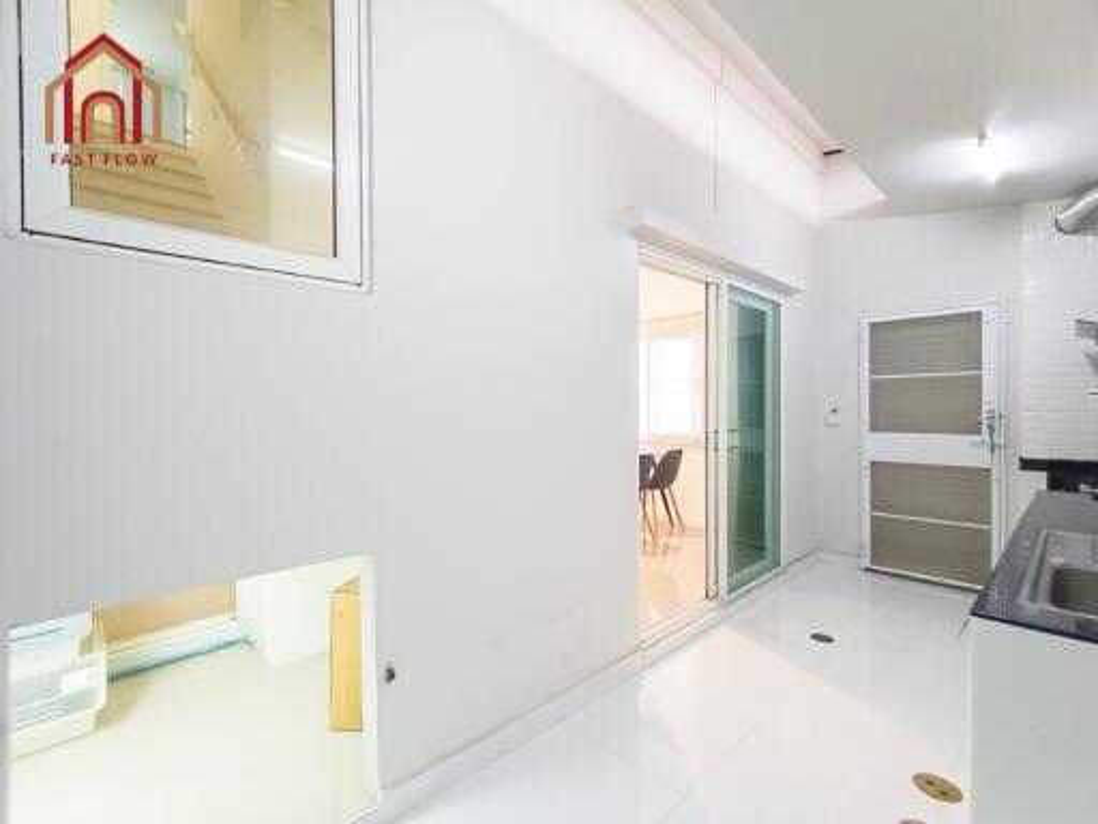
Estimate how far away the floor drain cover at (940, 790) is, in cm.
189.0
